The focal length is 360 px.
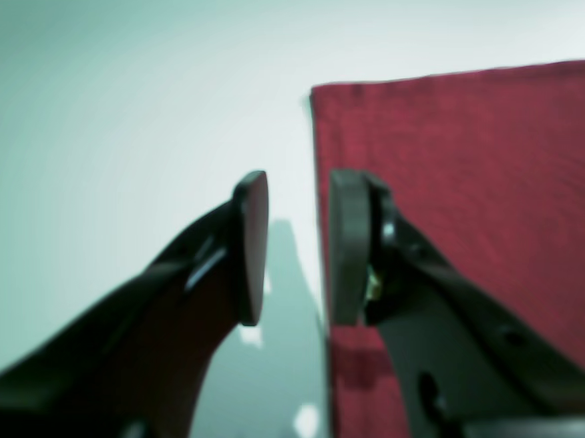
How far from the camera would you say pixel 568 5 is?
0.28m

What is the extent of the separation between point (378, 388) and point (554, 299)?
11.0 cm

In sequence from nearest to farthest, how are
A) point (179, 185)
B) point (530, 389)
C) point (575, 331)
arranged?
point (530, 389) < point (575, 331) < point (179, 185)

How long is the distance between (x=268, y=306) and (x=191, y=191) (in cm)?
9.8

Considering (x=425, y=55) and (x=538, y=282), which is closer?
(x=538, y=282)

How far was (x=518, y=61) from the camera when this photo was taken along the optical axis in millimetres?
268

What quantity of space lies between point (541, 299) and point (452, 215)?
66 mm

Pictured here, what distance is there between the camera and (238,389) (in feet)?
0.66

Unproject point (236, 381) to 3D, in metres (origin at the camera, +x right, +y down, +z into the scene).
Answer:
(-0.031, 0.090, 0.202)

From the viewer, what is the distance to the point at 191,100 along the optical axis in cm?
29.0

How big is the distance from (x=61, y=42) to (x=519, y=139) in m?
0.38

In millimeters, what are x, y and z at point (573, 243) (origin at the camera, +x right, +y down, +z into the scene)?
(165, 15, 205)

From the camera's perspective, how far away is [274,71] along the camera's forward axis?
29.4 centimetres

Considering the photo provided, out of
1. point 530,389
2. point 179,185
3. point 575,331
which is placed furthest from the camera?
point 179,185

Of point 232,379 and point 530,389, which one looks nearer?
point 530,389

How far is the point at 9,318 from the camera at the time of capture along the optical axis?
0.774 feet

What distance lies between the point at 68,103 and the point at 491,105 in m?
0.33

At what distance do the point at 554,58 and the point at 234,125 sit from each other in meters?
0.25

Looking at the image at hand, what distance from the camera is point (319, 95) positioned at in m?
0.27

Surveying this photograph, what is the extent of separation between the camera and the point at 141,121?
28.6 cm

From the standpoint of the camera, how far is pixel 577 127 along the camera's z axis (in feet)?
0.77

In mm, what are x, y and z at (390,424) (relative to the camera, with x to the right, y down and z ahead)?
(50, 105, 181)

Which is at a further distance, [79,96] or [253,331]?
[79,96]
